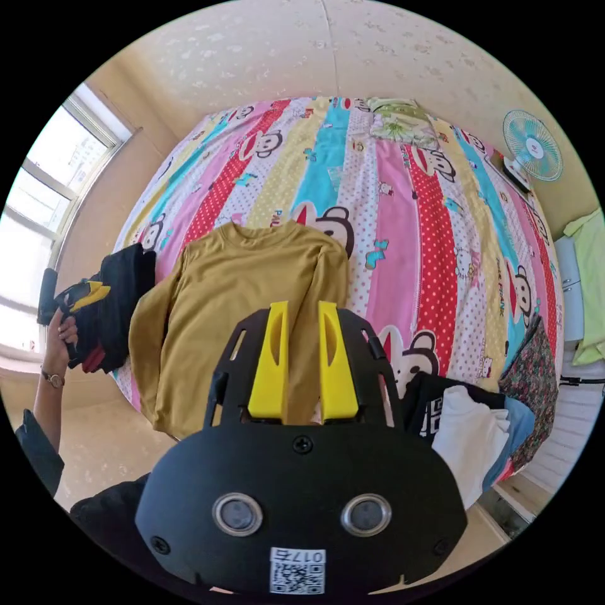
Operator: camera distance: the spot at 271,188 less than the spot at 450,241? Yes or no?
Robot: No.
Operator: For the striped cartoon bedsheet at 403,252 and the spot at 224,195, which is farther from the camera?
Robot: spot at 224,195
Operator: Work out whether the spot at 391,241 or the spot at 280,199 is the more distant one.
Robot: spot at 280,199
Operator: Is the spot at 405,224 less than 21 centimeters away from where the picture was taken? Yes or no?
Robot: No.
